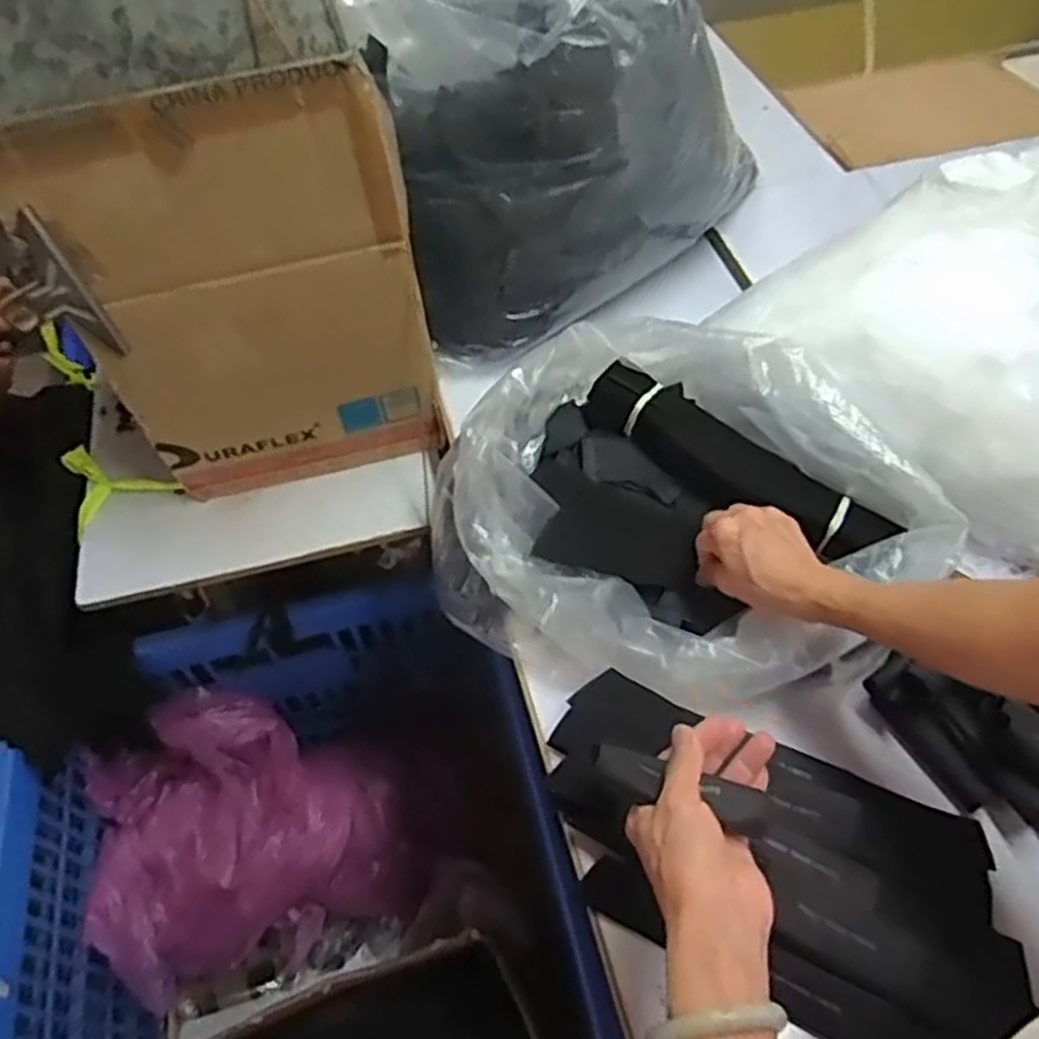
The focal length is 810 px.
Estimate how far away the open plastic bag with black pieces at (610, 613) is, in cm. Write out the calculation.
Edges: (429, 515), (958, 515)
True size ≈ 44.1 cm
Apparent size = 958 − 429 = 529 px
Depth = focal length × true size / apparent size = 810 × 44.1 / 529 = 67.5 cm
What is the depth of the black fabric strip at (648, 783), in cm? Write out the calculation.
Edges: (593, 762), (769, 820)
True size ≈ 10.9 cm
Apparent size = √((769 − 593)² + (820 − 762)²) = 185 px
Depth = focal length × true size / apparent size = 810 × 10.9 / 185 = 47.7 cm
